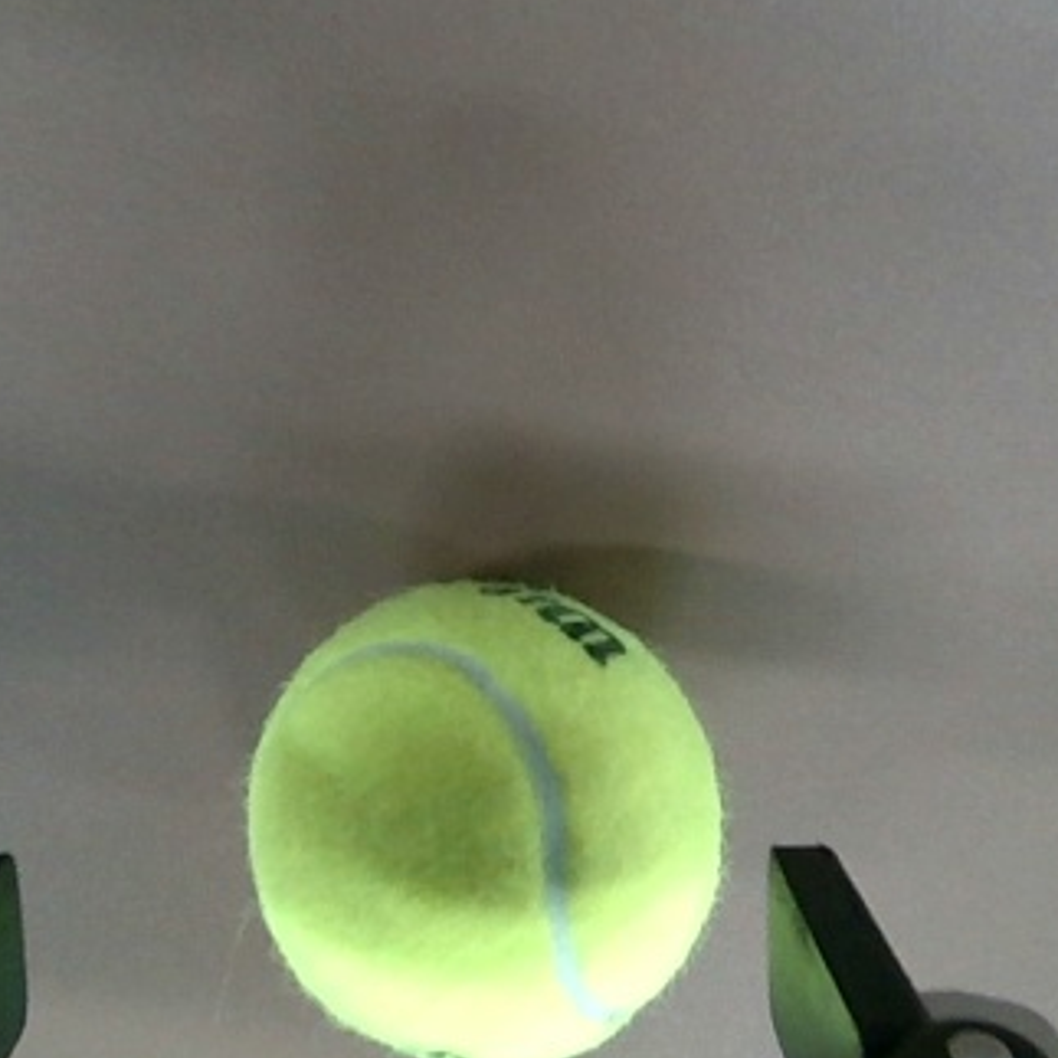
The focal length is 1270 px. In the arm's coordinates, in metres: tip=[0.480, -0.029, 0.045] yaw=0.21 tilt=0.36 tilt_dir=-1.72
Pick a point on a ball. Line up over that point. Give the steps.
Ball: pixel (489, 820)
Going straight down, the gripper lands at: (395, 872)
Offset right in the picture ≈ 0.012 m
Offset up in the picture ≈ 0.013 m
Picture right, in the arm's axes = (cos(yaw), sin(yaw)) = (cos(0.21), sin(0.21)) = (0.978, 0.208)
Picture up, in the arm's axes = (-sin(yaw), cos(yaw)) = (-0.208, 0.978)
Move = offset right * picture right + offset up * picture up = 0.012 * (0.978, 0.208) + 0.013 * (-0.208, 0.978) = (0.009, 0.015) m
New position = tip + move = (0.480, -0.029) + (0.009, 0.015) = (0.489, -0.014) m
Distance to move = sqrt(0.009^2 + 0.015^2) = 0.017 m
Lined up to begin with (within 0.02 m)? 0.017 < 0.02, so yes
